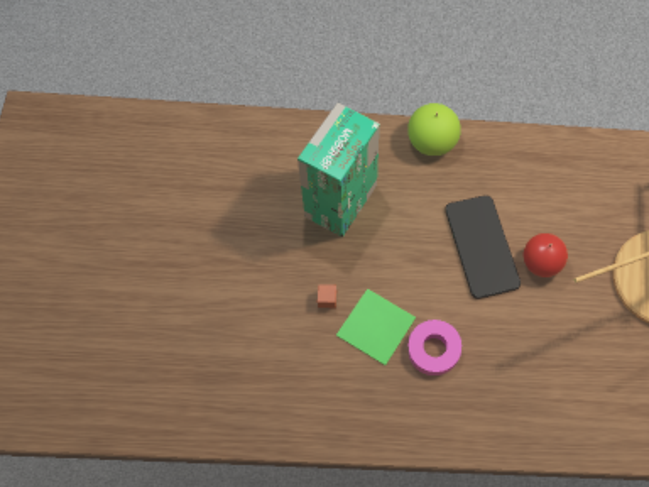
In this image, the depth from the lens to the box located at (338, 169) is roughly 109.8 cm.
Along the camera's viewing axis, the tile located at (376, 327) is 119.4 cm out.
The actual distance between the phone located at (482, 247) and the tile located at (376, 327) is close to 18.8 cm.
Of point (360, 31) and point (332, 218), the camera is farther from point (360, 31).
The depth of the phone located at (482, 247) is 122.8 cm.
